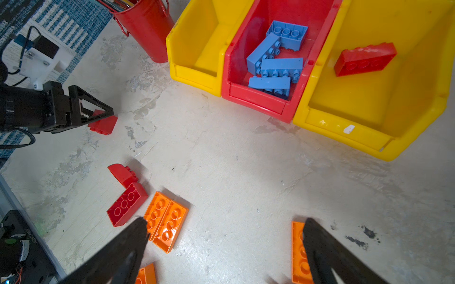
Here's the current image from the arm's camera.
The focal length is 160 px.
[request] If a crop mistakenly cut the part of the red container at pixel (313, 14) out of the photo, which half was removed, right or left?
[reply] right
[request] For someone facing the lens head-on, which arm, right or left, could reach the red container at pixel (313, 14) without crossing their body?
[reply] left
